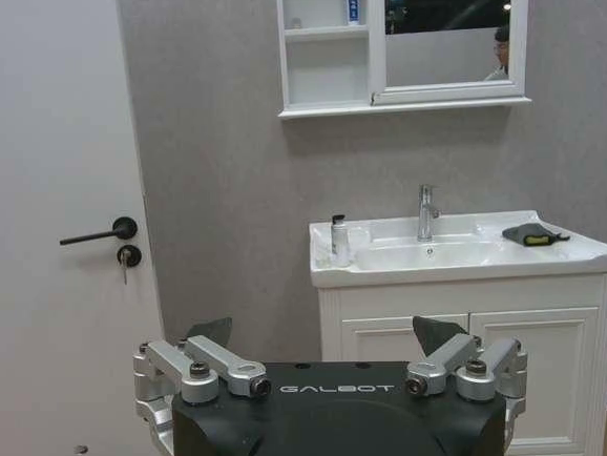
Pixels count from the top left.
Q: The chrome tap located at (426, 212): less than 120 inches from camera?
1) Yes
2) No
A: 1
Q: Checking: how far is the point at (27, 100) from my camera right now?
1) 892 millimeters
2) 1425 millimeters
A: 1
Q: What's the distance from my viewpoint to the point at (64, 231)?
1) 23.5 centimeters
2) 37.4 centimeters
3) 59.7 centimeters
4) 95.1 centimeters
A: 4
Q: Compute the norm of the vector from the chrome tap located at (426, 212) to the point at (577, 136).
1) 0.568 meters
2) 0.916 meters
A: 1
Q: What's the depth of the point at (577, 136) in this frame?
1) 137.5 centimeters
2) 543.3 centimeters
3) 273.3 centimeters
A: 1
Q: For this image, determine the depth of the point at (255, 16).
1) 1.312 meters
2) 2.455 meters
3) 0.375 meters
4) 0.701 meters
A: 1
